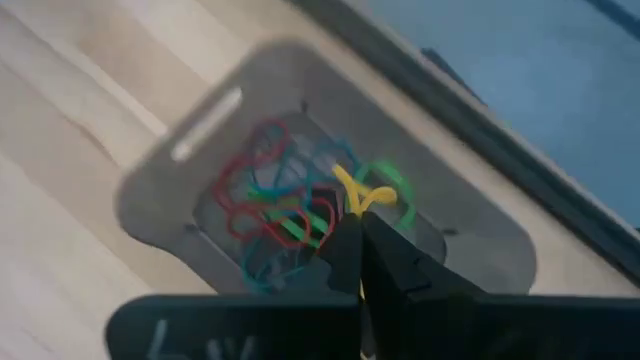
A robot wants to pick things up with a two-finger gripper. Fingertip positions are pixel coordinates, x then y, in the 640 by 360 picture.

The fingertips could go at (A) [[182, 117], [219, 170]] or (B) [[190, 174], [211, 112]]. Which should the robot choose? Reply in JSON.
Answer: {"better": "A", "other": "finger_hits_object"}

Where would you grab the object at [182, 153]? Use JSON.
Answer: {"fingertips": [[195, 101], [238, 148]]}

